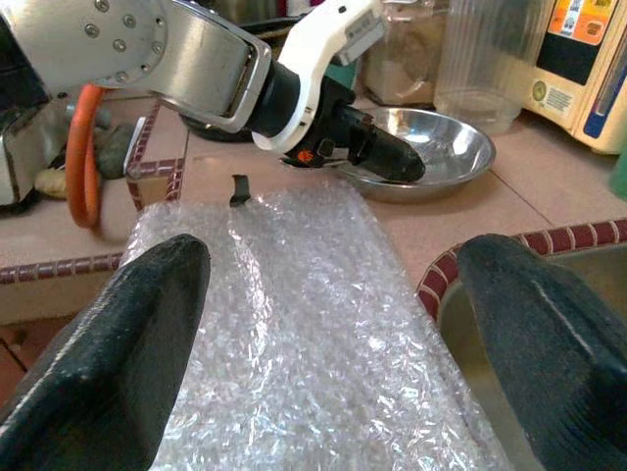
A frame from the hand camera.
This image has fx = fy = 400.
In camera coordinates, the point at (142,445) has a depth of 6 centimetres.
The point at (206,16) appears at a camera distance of 21 centimetres.
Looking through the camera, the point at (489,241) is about 9 centimetres away.
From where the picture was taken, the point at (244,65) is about 24 centimetres away.
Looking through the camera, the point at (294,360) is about 19 centimetres away.
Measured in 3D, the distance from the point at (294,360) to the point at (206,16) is 19 centimetres.
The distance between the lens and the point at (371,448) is 16 centimetres.
